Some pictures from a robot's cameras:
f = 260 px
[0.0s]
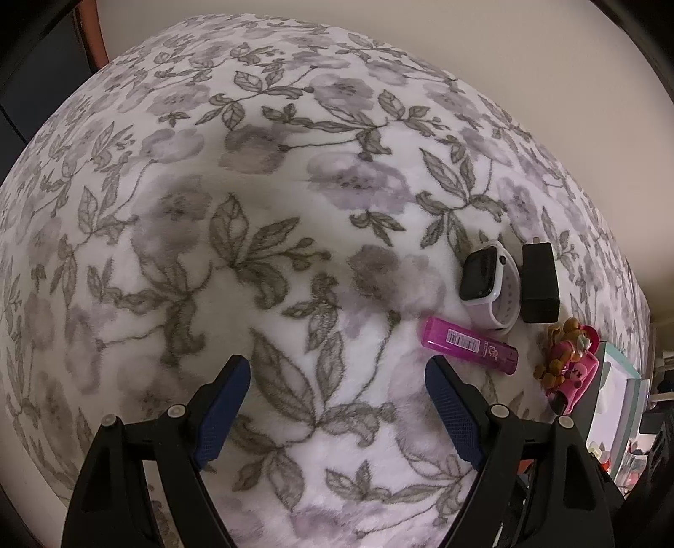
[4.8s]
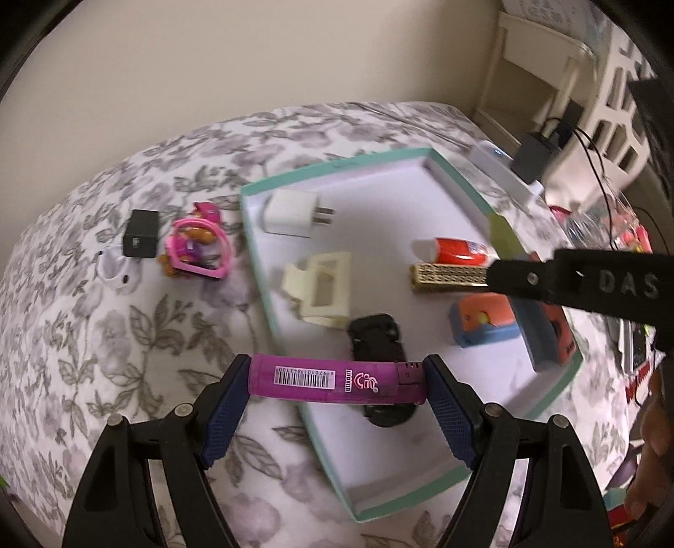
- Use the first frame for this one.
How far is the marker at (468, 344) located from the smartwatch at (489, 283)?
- The Euclidean distance from the marker at (468, 344) to the smartwatch at (489, 283) measures 40 mm.
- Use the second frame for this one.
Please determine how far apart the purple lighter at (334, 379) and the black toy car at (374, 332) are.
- The purple lighter at (334, 379) and the black toy car at (374, 332) are 66 mm apart.
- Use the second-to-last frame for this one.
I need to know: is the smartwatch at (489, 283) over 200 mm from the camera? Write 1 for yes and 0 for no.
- 0
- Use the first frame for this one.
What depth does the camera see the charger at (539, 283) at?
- The camera is separated from the charger at (539, 283) by 139 mm.
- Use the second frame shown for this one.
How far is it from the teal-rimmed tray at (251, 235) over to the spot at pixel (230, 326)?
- A straight line from the teal-rimmed tray at (251, 235) to the spot at pixel (230, 326) would be 77 mm long.
